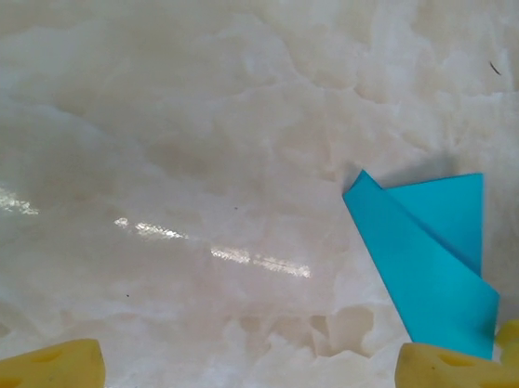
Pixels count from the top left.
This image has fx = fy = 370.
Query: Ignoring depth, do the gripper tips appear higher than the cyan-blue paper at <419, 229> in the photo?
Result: No.
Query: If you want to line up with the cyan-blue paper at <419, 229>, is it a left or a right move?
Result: Right.
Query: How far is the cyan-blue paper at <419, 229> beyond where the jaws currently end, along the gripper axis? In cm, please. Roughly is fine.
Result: About 11 cm.
